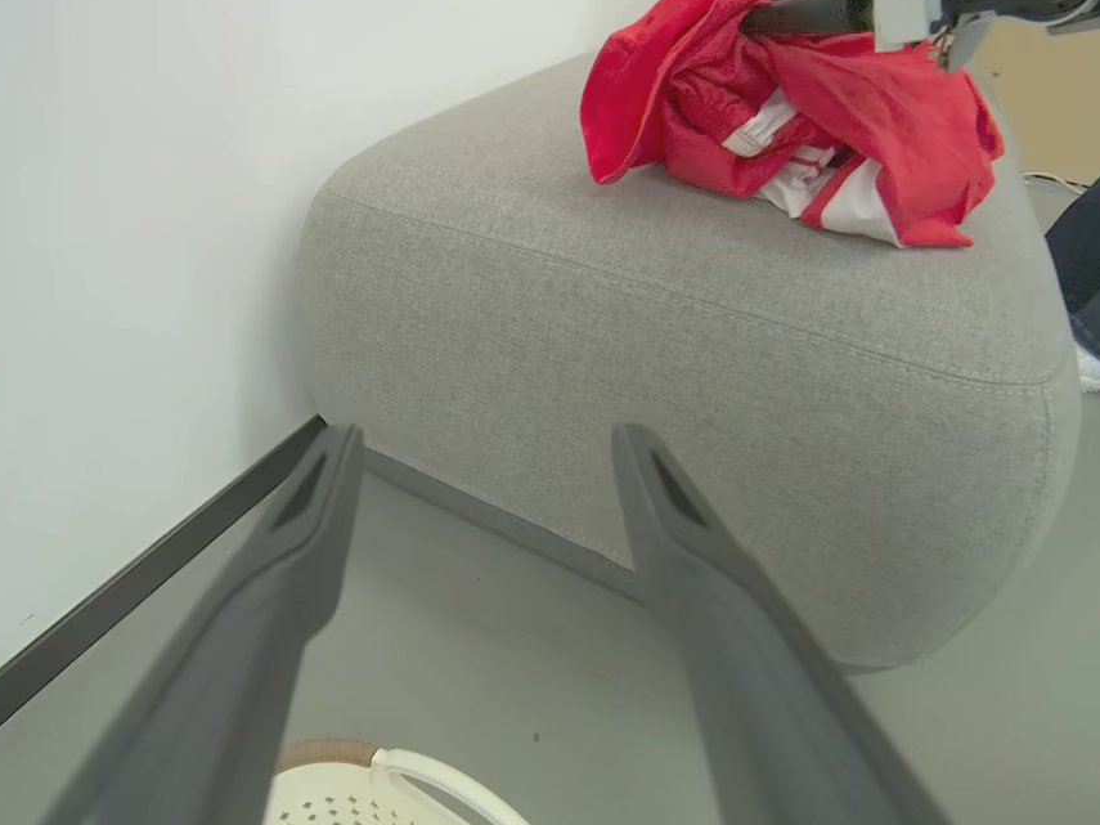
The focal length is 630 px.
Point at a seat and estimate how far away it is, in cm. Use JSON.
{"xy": [679, 332], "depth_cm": 36.4}
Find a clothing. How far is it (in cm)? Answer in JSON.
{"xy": [808, 115], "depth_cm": 34.4}
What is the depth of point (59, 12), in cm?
33.8
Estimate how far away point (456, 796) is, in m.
0.283
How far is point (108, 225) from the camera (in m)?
0.410
